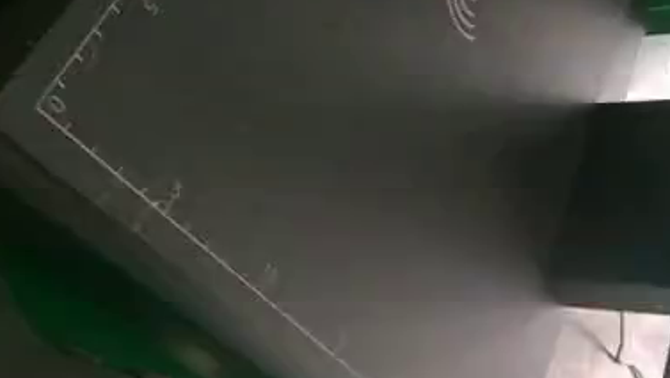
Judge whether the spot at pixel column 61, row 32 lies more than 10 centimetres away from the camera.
Yes
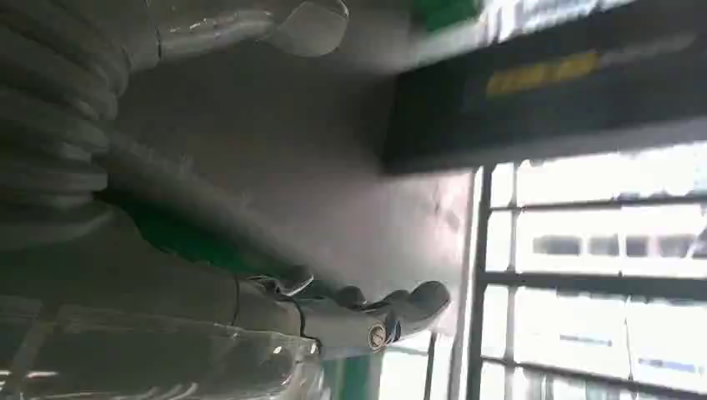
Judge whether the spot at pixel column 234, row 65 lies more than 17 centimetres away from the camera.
Yes
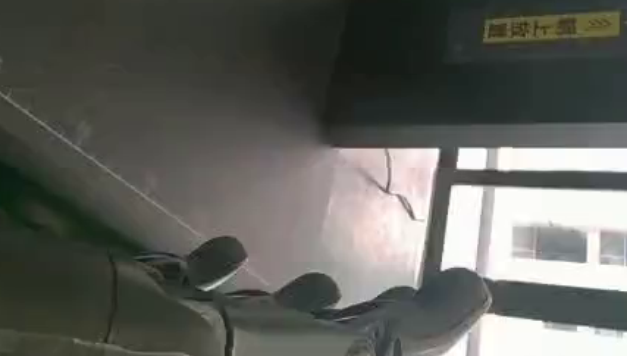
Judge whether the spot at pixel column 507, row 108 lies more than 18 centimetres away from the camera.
Yes
